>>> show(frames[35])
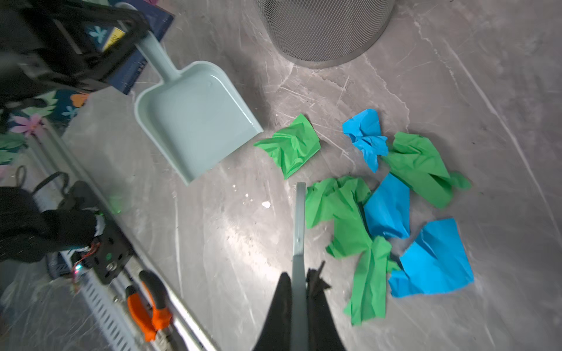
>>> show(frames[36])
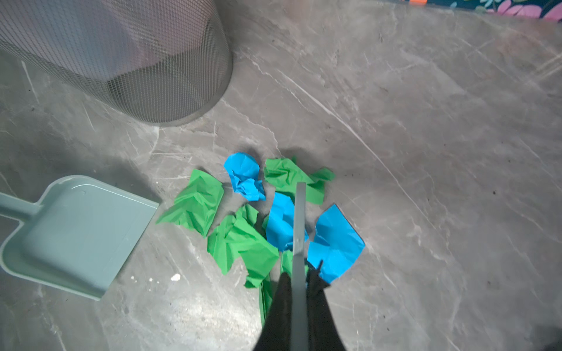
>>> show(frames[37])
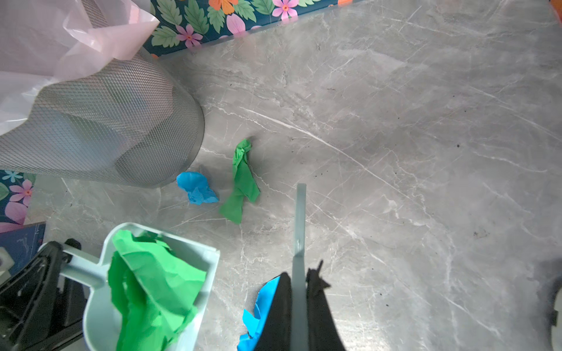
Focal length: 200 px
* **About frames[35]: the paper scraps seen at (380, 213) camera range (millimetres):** 254
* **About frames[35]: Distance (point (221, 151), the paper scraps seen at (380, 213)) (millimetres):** 230
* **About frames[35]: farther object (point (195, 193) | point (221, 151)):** point (195, 193)
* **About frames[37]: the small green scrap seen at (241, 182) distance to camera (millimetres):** 346
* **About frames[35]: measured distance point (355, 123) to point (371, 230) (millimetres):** 136
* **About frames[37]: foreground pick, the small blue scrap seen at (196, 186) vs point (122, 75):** point (122, 75)
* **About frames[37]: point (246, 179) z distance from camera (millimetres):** 348
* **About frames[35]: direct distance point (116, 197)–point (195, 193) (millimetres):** 173
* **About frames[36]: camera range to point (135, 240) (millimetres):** 288
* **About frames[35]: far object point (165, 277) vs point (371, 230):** point (165, 277)
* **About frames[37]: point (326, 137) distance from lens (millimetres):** 346
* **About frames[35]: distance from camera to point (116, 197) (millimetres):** 373
